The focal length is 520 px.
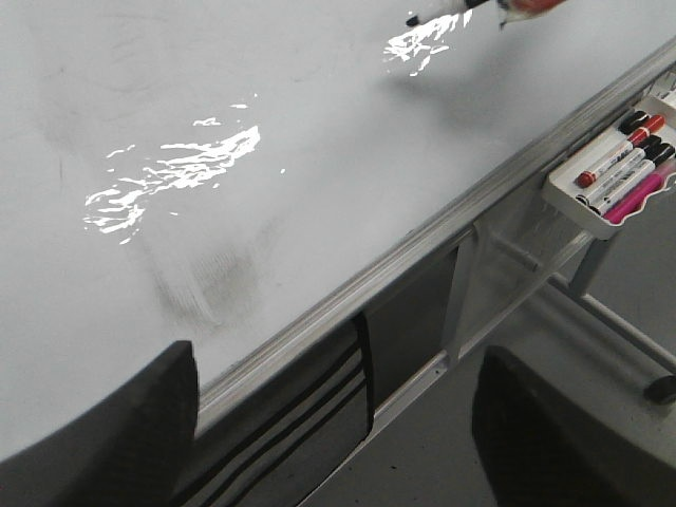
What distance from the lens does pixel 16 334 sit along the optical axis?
0.751 feet

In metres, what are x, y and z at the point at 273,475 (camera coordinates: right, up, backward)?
(-0.060, -0.222, -0.479)

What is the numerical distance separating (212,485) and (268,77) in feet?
1.013

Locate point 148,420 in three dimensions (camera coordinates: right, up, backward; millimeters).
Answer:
(-31, -31, -86)

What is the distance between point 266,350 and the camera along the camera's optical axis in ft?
0.932

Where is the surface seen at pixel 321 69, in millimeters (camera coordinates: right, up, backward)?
(-10, 91, -290)

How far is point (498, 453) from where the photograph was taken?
3.94 inches

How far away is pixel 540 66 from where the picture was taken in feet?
1.198

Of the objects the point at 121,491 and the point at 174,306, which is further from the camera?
the point at 174,306

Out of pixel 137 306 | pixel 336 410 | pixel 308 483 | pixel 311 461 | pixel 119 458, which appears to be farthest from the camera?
pixel 308 483

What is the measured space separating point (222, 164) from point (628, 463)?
0.230 metres

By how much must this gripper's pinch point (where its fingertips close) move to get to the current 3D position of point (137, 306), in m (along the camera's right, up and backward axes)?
(-0.097, -0.003, -0.137)

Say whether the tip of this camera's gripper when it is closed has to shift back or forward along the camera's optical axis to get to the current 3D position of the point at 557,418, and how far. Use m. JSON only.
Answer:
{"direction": "back", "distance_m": 0.033}

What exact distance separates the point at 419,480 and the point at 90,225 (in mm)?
952

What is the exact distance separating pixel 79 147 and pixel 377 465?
0.963 meters

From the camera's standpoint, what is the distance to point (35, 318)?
0.762ft

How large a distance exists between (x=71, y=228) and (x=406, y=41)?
21.1 centimetres

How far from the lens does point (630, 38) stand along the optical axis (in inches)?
15.94

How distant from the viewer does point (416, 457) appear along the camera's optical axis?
3.415 ft

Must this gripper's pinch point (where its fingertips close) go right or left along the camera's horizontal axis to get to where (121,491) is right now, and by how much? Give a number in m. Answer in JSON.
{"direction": "left", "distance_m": 0.031}

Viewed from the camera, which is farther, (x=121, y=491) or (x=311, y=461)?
(x=311, y=461)

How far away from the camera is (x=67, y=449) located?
0.235ft

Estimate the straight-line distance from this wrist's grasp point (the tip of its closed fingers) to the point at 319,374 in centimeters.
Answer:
31.5

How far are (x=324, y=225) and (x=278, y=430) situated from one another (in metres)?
0.215

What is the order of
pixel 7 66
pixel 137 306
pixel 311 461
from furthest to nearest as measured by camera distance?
pixel 311 461
pixel 137 306
pixel 7 66

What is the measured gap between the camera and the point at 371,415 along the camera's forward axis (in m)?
0.589

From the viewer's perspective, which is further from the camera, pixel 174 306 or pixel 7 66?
pixel 174 306
